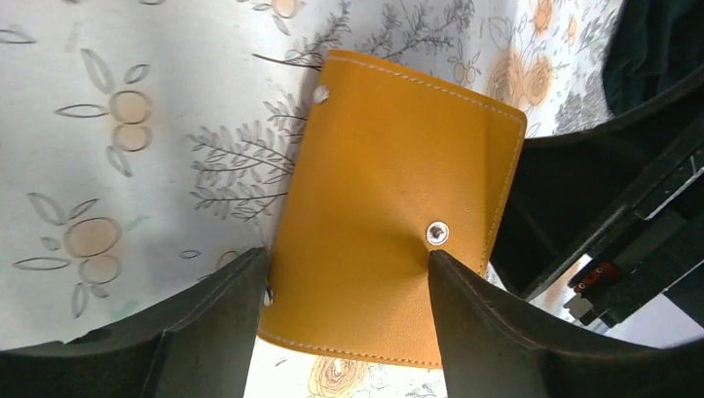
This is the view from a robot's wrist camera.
Of point (287, 259) and point (26, 169), the camera is farther from point (287, 259).
The depth of point (373, 36) is 0.163 meters.
From where the picture was taken, point (628, 235) is about 0.137 meters away.
The distance between the lens and point (385, 170) is 0.144 meters.
The distance separating point (628, 235) and point (287, 259) is roughly 0.115 meters.
Between point (267, 99) and point (127, 105), the one that lies farther from the camera is point (267, 99).
